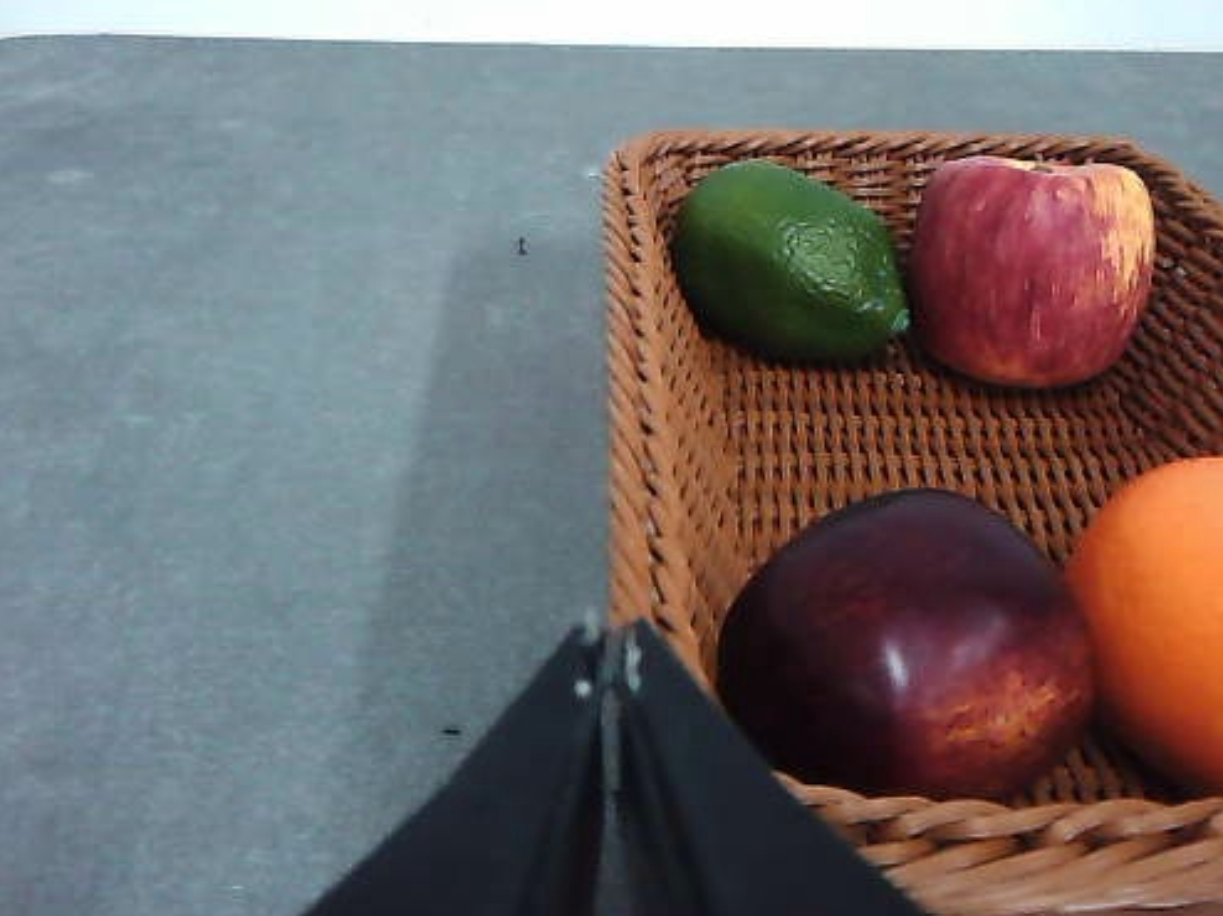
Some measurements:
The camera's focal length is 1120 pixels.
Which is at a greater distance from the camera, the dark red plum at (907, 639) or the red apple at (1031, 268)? the red apple
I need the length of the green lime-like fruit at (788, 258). ~8.2 centimeters
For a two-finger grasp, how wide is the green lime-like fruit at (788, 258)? ~5.8 centimeters
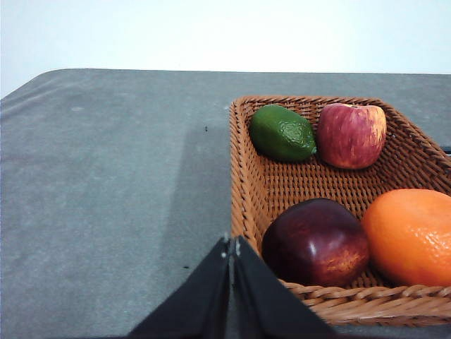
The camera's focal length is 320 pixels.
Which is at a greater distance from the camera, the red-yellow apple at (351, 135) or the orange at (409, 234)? the red-yellow apple
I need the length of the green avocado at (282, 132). ~8.0 centimeters
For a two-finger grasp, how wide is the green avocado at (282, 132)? ~5.6 centimeters
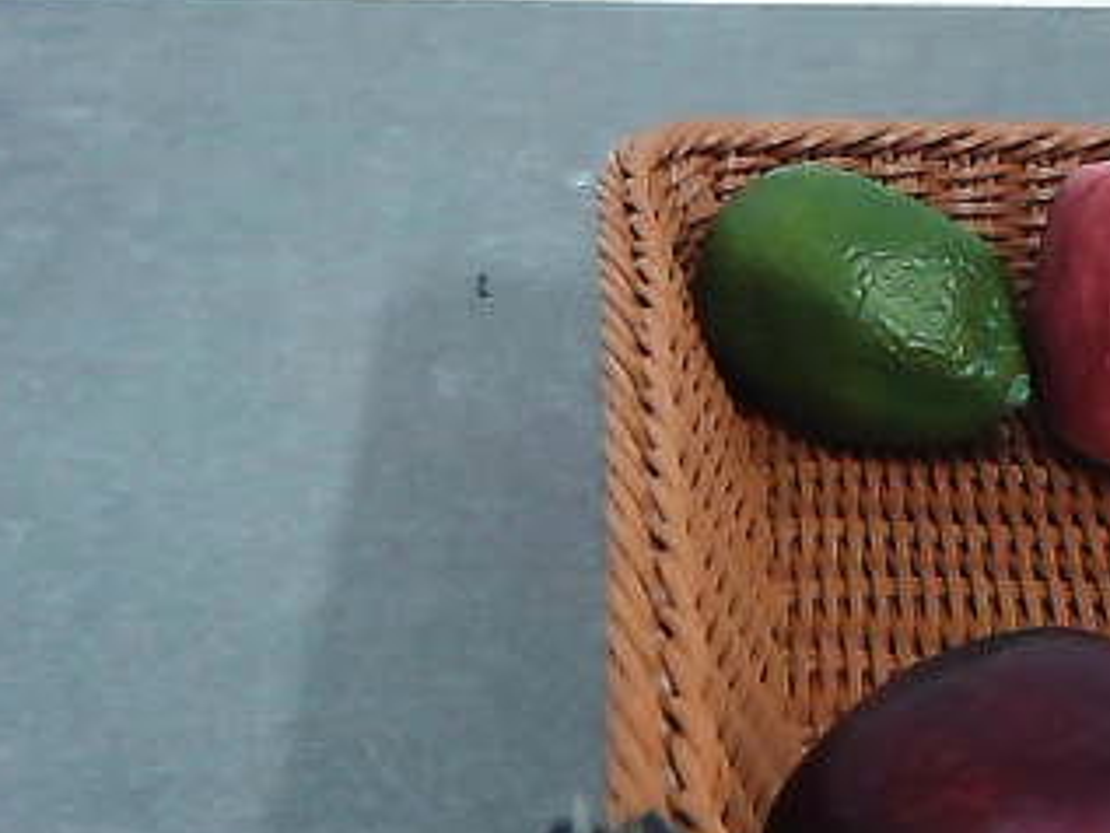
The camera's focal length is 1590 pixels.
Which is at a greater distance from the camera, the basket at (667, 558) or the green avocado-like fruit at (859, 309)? the green avocado-like fruit
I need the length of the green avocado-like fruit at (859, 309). ~8.1 centimeters
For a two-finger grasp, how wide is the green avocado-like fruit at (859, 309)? ~5.8 centimeters
